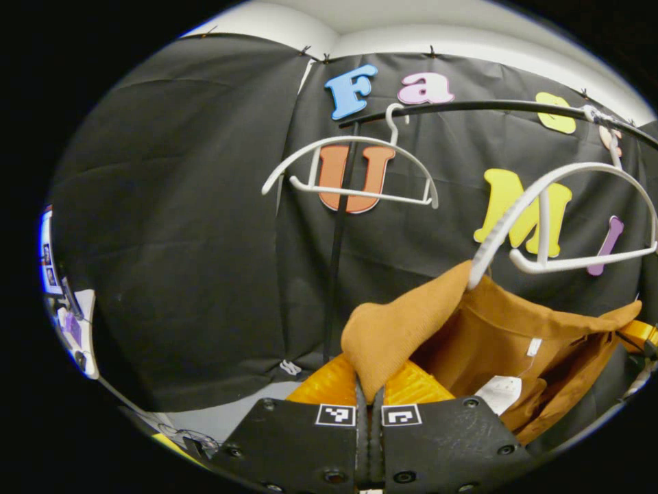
depth of the dark rail located at (482, 106)
Round it. ~16 centimeters
Could you tell me how far apart the dark rail located at (482, 106) and the black cloth wall located at (194, 241) really are? Round it. ~88 centimeters
i need the depth for pixel (220, 119)
Round it. ~61 centimeters
what is distance of pixel (257, 249) to the camera
Round it. ~87 centimeters
Between pixel (318, 211) and pixel (339, 396), which is nearer the lens? pixel (339, 396)
Now find how far pixel (544, 276) is from pixel (339, 396). Round it. ~82 centimeters
